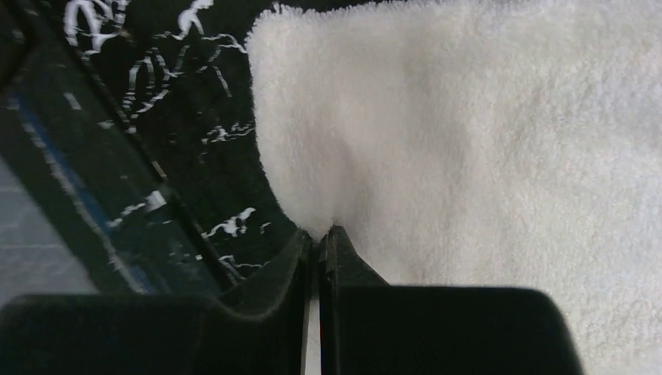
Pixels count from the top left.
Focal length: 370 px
### Tell me the distance between the camera and the white towel at 487,153. Use meters.
Estimated at 0.131 meters.

### What depth would a depth sensor at the camera report for the surface at 221,245, in meters?
Its depth is about 0.219 meters.

### Next: the surface at 556,90 or the surface at 67,256, which is closer to the camera?
The surface at 556,90 is nearer.

### The surface at 168,228 is how far from the white towel at 487,153, in meters?
0.193 meters or so.

